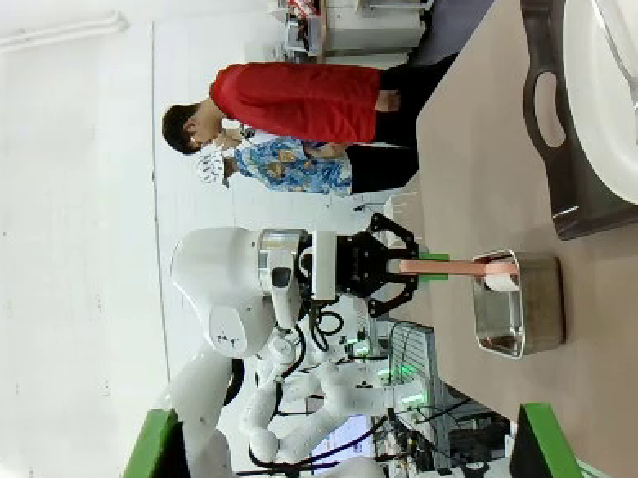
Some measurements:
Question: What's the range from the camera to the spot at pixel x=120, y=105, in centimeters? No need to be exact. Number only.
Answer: 534

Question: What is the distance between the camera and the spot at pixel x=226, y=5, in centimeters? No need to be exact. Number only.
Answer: 542

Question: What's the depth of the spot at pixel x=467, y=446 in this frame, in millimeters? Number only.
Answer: 2165

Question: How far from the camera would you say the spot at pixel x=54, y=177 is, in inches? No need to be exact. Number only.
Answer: 202

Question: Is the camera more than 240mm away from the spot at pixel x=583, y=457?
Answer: Yes

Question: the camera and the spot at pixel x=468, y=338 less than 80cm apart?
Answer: No

